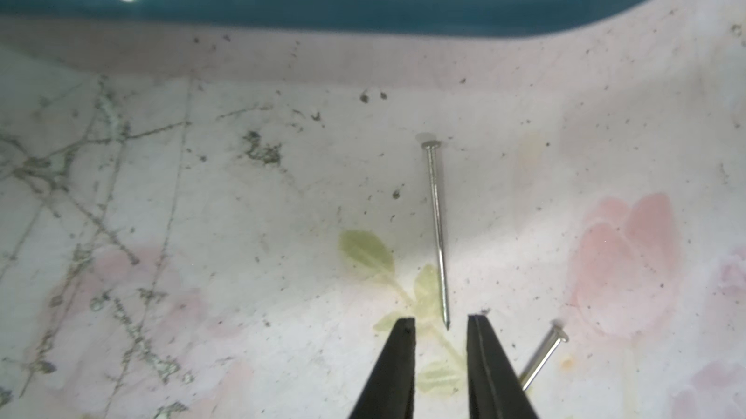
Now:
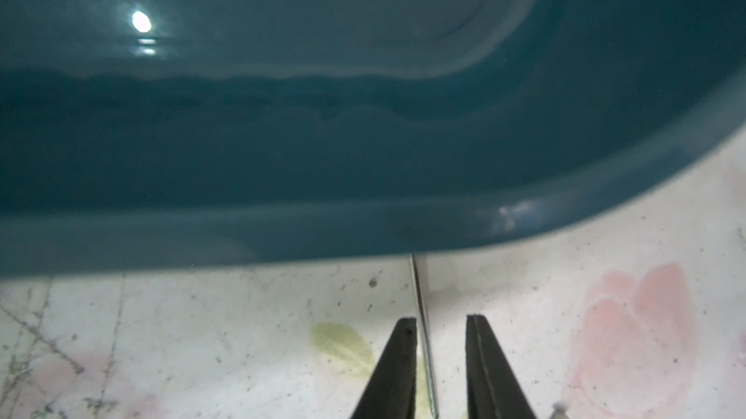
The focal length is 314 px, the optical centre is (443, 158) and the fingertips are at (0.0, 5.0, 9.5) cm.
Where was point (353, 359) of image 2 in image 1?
[375, 266]
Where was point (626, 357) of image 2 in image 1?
[618, 279]
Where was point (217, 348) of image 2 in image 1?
[256, 249]
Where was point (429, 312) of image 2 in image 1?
[444, 225]
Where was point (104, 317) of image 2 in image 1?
[159, 213]
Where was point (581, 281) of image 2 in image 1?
[579, 205]
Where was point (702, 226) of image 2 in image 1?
[688, 159]
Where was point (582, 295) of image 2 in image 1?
[580, 217]
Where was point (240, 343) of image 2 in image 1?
[277, 245]
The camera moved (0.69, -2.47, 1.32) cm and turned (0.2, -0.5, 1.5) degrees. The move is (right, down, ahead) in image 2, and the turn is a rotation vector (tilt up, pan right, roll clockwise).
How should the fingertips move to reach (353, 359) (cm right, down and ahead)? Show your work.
Same point in image 1: (375, 266)
Lens distortion: small
With the camera's turn undone = (375, 266) rotated by (-0.2, 0.5, -1.5) degrees = (381, 269)
Shift in y = 269 - 359 = -90 px
Pixels from centre = 269 - 158 = 111 px
Depth = (focal length * move down - pixels from centre * move ahead) / shift = (314 * (-2.47) - 111 * 1.32) / (-90) = (-775.58 - 146.52) / (-90) = -922.1 / (-90) = 10.2 cm
Right of the camera ~ -3.0 cm
Down from the camera ~ 6.1 cm
From the fingertips = (right, down, depth) - fingertips = (-3.0, 6.1, 10.2) - (0.0, 5.0, 9.5) = (-3.0, 1.1, 0.7) cm
Between the fingers? maybe
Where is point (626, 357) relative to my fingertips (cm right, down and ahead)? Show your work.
Same point in image 1: (618, 279)
Lens distortion: small
With the camera's turn undone = (618, 279) rotated by (-0.2, 0.5, -1.5) degrees = (625, 276)
Shift in y = 276 - 357 = -81 px
Pixels from centre = 276 - 158 = 118 px
Depth = (focal length * move down - pixels from centre * move ahead) / shift = (314 * (-2.47) - 118 * 1.32) / (-81) = (-775.58 - 155.76) / (-81) = -931.34 / (-81) = 11.5 cm
Right of the camera ~ 6.7 cm
Down from the camera ~ 6.8 cm
From the fingertips = (right, down, depth) - fingertips = (6.7, 6.8, 11.5) - (0.0, 5.0, 9.5) = (6.7, 1.8, 2.0) cm
Between the fingers? no
